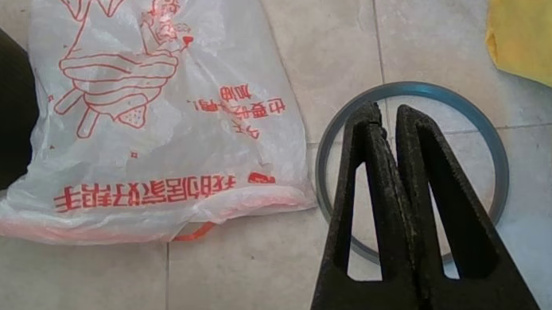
- pixel column 1, row 166 z-depth: 70.8 cm.
- lens-to-pixel column 180, row 293 distance: 67.6 cm.
- pixel column 538, row 75 depth value: 62.4 cm.
- measured depth of pixel column 135, row 48: 67.0 cm.
- pixel column 297, row 13 depth value: 76.5 cm.
